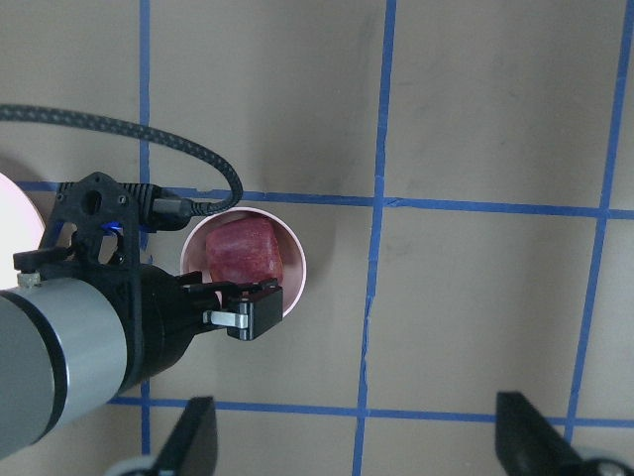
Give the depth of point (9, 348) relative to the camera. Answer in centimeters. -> 18 centimeters
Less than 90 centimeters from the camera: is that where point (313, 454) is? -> yes
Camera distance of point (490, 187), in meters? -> 0.48 meters
